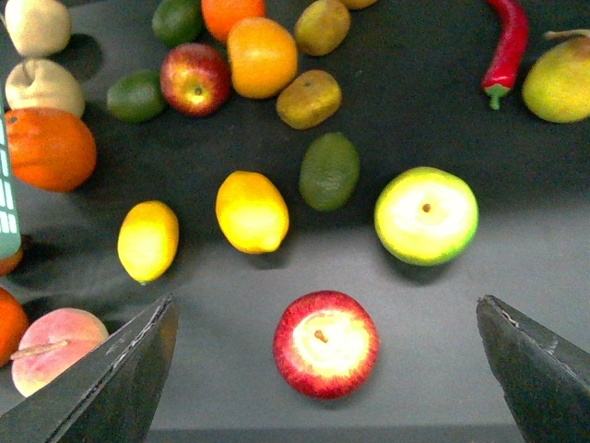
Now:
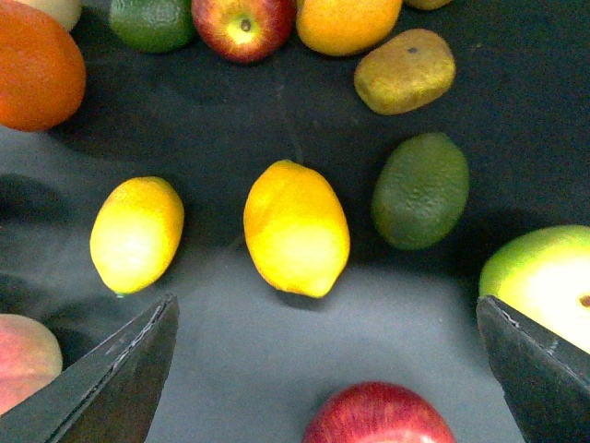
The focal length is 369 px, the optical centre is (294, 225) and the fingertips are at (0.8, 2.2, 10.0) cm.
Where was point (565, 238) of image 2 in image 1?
[408, 175]
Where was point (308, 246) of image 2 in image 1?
[257, 217]
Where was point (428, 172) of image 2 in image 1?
[325, 156]
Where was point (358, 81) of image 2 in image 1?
[278, 111]
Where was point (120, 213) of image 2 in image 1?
[133, 225]
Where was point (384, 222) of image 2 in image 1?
[307, 195]
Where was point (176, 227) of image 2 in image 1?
[174, 230]
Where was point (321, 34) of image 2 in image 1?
[248, 86]
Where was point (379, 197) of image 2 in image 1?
[301, 180]
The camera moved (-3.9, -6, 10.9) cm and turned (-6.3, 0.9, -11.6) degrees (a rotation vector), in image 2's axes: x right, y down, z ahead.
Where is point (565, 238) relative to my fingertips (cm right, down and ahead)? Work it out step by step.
Same point in image 1: (408, 175)
Lens distortion: small
With the camera's turn undone = (408, 175) rotated by (6.3, -0.9, 11.6) degrees = (416, 157)
Parallax in x = 416 - 565 = -149 px
Pixels from centre = 416 - 294 = 122 px
Depth = (focal length * move right - pixels from centre * move ahead) / parallax = (369 * (-3.9) - 122 * 10.9) / (-149) = (-1439.1 - 1329.8) / (-149) = -2768.9 / (-149) = 18.6 cm
Right of the camera: about 13.8 cm
Down from the camera: about 0.6 cm
From the fingertips = (right, down, depth) - fingertips = (13.8, 0.6, 18.6) - (0.8, 2.2, 10.0) = (13.0, -1.6, 8.6) cm
If I closed now, would that point be between the fingertips? no
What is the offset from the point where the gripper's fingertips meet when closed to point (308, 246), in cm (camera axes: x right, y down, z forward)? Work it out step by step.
Same point in image 1: (257, 217)
Lens distortion: small
With the camera's turn undone = (257, 217) rotated by (6.3, -0.9, 11.6) degrees = (257, 168)
Parallax in y = 168 - 246 = -78 px
Pixels from centre = 168 - 225 = -57 px
Depth = (focal length * move down - pixels from centre * move ahead) / parallax = (369 * (-6) - (-57) * 10.9) / (-78) = (-2214 - (-621.3)) / (-78) = -1592.7 / (-78) = 20.4 cm
Right of the camera = (x - centre x) * depth / focal length = (308 - 294) * 20.4 / 369 = 0.8 cm
Down from the camera = (y - centre y) * depth / focal length = (246 - 225) * 20.4 / 369 = 1.2 cm
From the fingertips = (right, down, depth) - fingertips = (0.8, 1.2, 20.4) - (0.8, 2.2, 10.0) = (0.0, -1.0, 10.4) cm
If I closed now, would that point be between the fingertips? no
